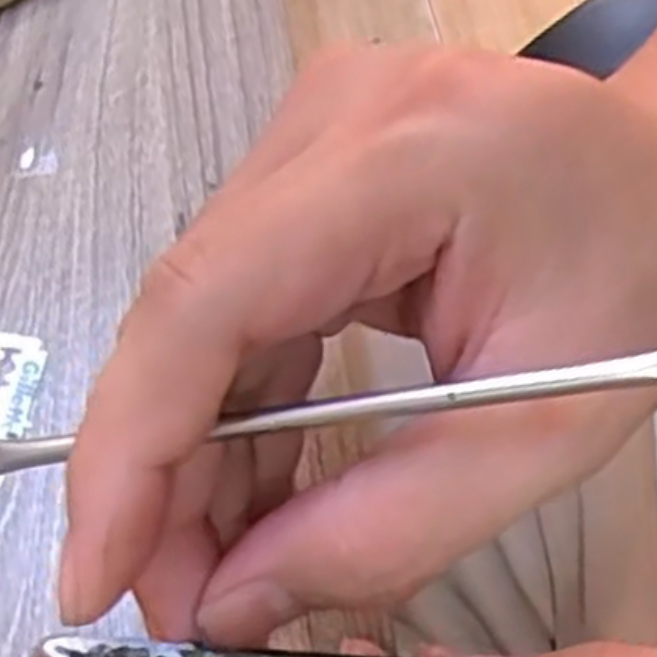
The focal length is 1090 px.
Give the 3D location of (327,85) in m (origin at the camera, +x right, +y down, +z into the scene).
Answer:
(0.000, -0.041, 0.183)

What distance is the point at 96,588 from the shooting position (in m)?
0.169

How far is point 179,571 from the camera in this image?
18.7 centimetres

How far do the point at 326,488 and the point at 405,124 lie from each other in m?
0.061

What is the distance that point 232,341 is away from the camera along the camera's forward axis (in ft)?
0.535

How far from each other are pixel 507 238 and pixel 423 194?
17 millimetres

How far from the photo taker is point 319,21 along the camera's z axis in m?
1.272

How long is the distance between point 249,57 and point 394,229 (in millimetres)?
170

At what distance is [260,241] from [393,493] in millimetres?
47

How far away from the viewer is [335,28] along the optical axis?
4.157 feet

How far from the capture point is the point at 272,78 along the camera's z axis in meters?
0.315

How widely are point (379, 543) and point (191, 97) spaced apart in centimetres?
17.8

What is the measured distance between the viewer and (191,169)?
0.302 metres

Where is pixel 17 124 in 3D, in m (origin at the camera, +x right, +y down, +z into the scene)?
(-0.087, -0.058, 0.307)

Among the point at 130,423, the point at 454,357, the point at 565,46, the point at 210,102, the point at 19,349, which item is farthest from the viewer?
the point at 565,46

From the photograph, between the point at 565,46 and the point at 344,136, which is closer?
the point at 344,136

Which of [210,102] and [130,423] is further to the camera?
[210,102]

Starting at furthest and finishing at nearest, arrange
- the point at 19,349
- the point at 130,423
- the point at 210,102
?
1. the point at 210,102
2. the point at 19,349
3. the point at 130,423

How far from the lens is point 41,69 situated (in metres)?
0.316

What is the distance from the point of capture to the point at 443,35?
1.308 meters

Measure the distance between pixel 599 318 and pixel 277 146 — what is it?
6.1 centimetres

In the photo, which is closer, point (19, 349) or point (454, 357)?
point (454, 357)

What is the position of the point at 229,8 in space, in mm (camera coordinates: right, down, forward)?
(-31, -98, 330)
